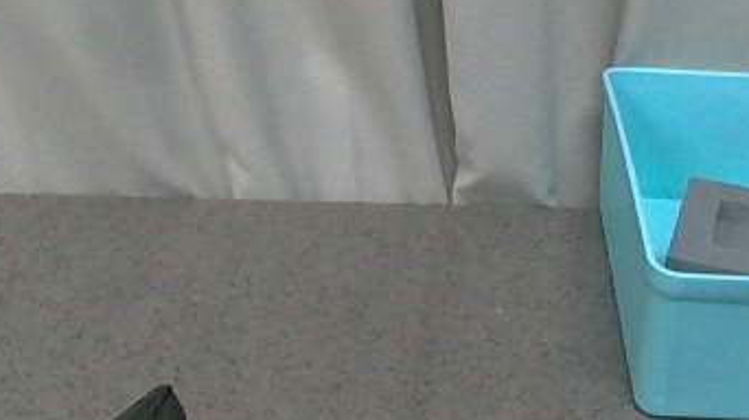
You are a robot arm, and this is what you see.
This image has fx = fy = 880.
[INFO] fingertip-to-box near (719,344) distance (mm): 349
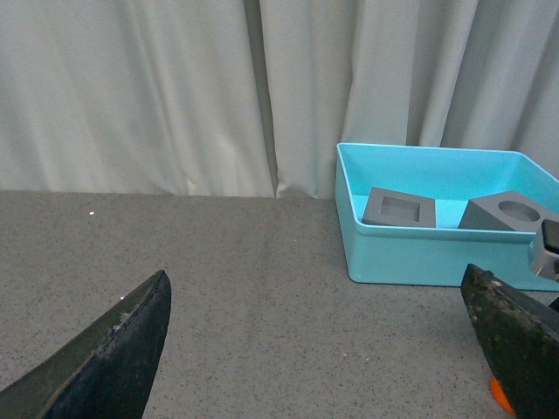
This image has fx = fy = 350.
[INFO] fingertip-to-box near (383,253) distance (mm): 347
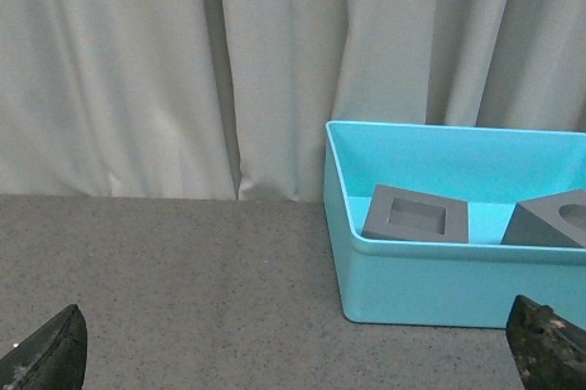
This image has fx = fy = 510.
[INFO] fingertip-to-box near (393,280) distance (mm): 347
